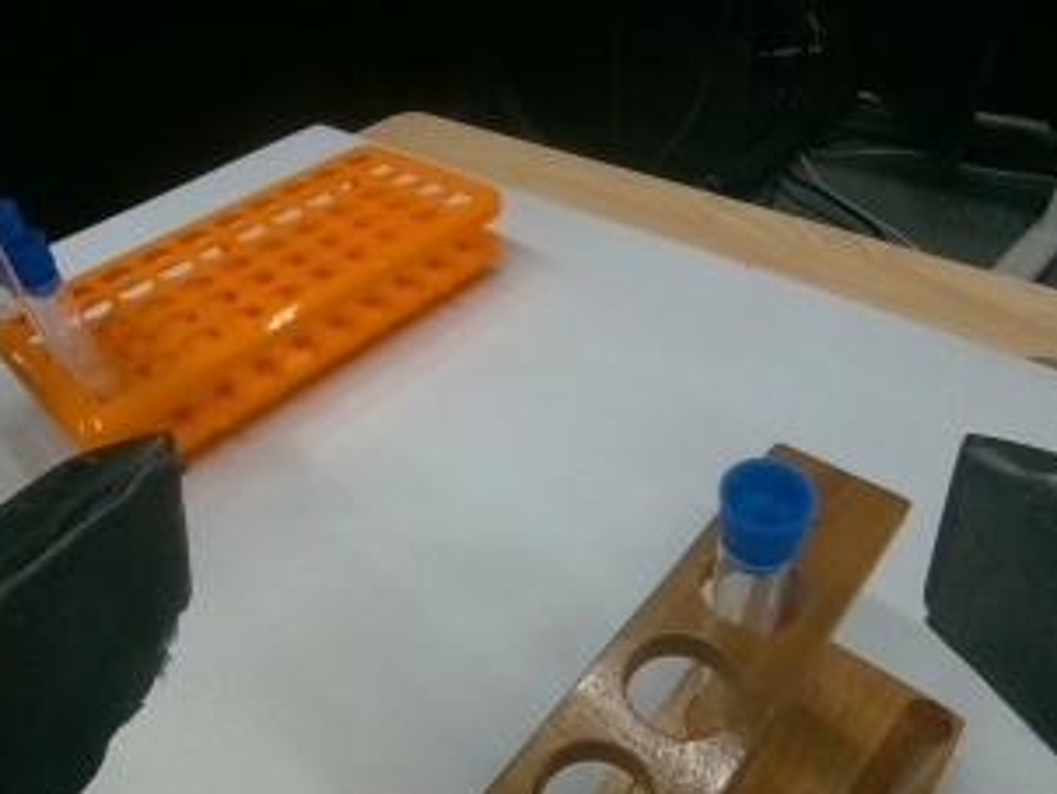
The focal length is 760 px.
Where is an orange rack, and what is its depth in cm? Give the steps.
Location: (264, 288)
Endpoints: (45, 411), (470, 180)
Span in the image = √((470 - 45)² + (411 - 180)²) = 484 px
Real span ≈ 24.1 cm
Distance from the camera = focal length · real span / span in the image = 760 · 24.1 / 484 = 37.8 cm
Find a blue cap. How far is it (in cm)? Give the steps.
Location: (764, 491)
Endpoints: (766, 459), (766, 568)
Span in the image = 568 - 459 = 109 px
Real span ≈ 2.0 cm
Distance from the camera = focal length · real span / span in the image = 760 · 2.0 / 109 = 13.9 cm
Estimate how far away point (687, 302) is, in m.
0.394
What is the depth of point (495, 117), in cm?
165.6
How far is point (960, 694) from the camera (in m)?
0.230
